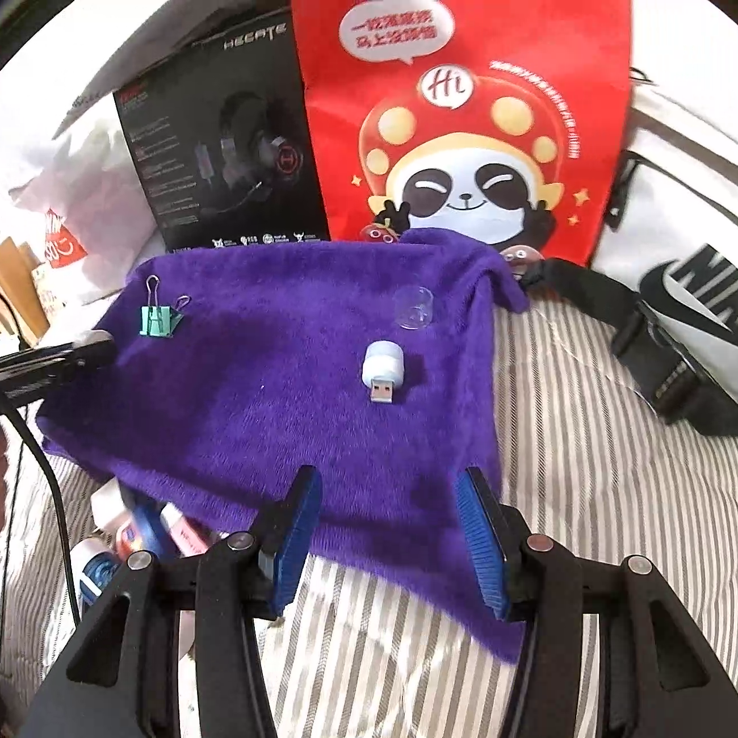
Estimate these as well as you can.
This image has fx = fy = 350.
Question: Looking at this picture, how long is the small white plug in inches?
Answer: 1.4 inches

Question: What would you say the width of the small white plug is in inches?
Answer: 0.9 inches

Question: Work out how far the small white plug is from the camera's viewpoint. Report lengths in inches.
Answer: 7.5 inches

